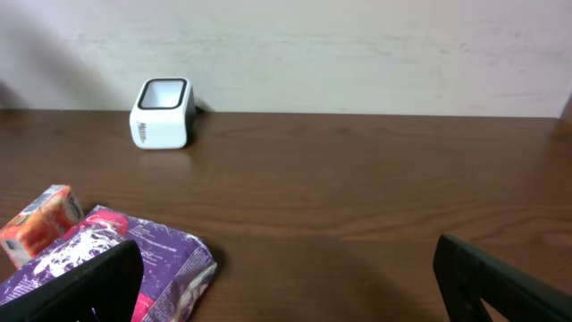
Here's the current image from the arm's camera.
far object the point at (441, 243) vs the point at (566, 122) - The point at (566, 122).
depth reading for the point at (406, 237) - 31.4 centimetres.
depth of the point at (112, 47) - 55.2 centimetres.
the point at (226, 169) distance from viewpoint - 42.7 centimetres.
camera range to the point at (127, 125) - 55.7 centimetres.
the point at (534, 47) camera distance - 52.7 centimetres.
